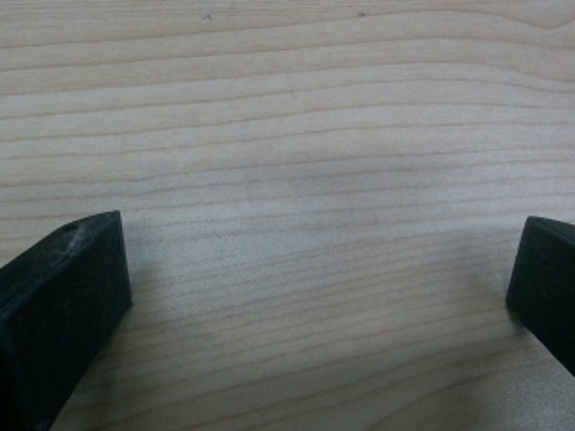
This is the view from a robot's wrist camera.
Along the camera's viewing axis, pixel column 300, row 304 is 10.0 cm out.
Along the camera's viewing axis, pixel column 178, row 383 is 9.2 cm out.
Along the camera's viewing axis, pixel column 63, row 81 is 12.7 cm out.
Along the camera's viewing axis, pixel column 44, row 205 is 10.9 cm out.
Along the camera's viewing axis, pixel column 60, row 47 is 13.3 cm out.
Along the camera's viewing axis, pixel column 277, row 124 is 12.2 cm out.
